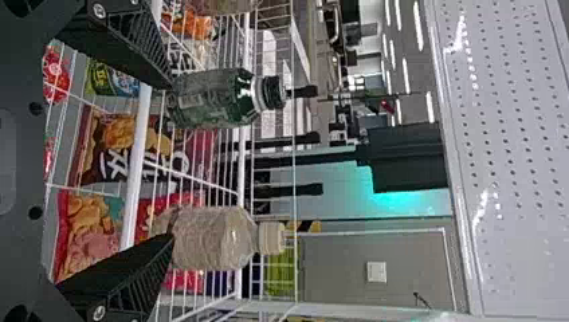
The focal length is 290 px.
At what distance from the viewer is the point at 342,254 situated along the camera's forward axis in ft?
6.589

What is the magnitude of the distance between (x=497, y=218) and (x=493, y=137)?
0.120m

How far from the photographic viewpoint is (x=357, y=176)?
216.1cm

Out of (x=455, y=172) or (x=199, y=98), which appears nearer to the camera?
(x=199, y=98)

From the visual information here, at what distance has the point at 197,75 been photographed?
0.329 metres

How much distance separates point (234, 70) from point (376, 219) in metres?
1.922

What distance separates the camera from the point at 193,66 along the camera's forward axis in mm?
586

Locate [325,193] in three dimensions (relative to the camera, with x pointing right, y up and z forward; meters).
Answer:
(0.274, -0.256, 2.189)

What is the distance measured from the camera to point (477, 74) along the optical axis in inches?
18.29

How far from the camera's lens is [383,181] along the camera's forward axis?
1.437 meters

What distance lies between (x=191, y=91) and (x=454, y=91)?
1.323ft

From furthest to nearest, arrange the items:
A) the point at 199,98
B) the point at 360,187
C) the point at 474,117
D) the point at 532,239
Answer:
the point at 360,187, the point at 474,117, the point at 532,239, the point at 199,98

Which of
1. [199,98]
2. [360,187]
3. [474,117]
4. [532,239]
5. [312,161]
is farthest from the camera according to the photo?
[360,187]

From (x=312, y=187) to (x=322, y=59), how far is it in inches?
264.30

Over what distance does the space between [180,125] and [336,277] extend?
6.228 ft

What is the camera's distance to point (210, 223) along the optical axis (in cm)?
27.7

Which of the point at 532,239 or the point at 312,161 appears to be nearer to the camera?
the point at 532,239

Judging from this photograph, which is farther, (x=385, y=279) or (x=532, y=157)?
(x=385, y=279)

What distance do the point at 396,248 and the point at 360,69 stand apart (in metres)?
7.982

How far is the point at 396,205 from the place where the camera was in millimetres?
2045

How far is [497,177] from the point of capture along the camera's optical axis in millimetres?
421

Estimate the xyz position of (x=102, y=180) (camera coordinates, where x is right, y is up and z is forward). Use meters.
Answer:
(-0.320, -0.036, 0.498)

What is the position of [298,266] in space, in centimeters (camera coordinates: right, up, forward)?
(5.9, -65.4, 178.6)
